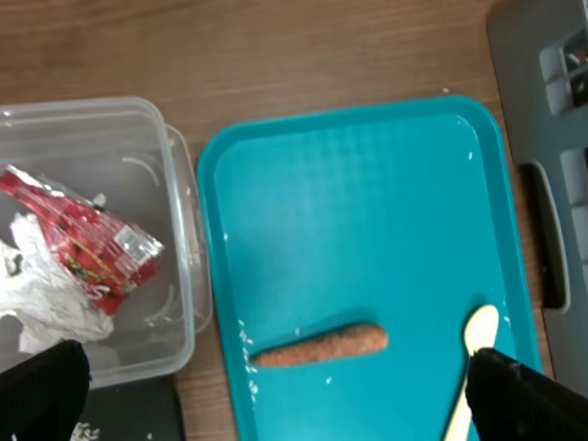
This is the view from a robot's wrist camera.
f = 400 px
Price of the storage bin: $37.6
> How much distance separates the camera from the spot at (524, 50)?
15.2 in
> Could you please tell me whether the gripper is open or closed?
The gripper appears to be open, with its two dark fingers wide apart.
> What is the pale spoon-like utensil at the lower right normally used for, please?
Eating, scooping or stirring food.
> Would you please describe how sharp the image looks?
The image looks slightly soft, though the main objects are still easy to make out.
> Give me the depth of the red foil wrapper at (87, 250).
12.4 in
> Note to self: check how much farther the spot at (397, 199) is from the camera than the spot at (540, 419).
12.9 in
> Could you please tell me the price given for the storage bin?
The price given for the storage bin is $37.6.
